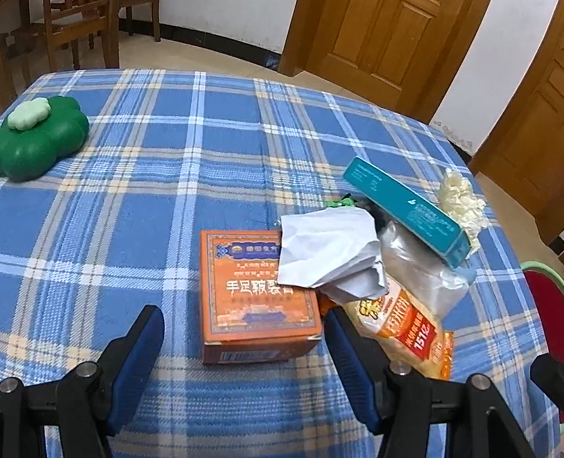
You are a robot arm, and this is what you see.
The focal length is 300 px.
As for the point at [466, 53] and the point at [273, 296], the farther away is the point at [466, 53].
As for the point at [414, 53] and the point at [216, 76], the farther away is the point at [414, 53].
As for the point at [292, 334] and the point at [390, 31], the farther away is the point at [390, 31].
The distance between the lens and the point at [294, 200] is 205 millimetres.
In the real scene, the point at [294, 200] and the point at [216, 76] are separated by 198 millimetres, point to point.
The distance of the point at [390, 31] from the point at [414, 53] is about 195 millimetres.
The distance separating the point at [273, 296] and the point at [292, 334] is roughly 16 millimetres.
